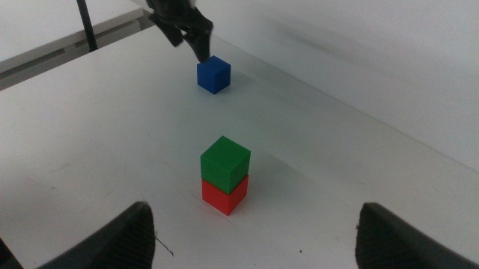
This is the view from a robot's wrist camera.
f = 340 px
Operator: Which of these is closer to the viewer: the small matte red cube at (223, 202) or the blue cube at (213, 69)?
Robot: Weighing the small matte red cube at (223, 202) against the blue cube at (213, 69) for camera distance, the nearer is the small matte red cube.
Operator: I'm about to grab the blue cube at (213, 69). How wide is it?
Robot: To grasp the blue cube at (213, 69), the gripper must open about 8 centimetres.
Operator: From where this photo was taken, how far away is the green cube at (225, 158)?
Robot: The green cube at (225, 158) appears at a camera distance of 46 centimetres.
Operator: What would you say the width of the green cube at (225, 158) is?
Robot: The green cube at (225, 158) is roughly 7 centimetres across.
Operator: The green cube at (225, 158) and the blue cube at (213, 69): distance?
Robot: Straight-line distance, the green cube at (225, 158) to the blue cube at (213, 69): 28 centimetres.
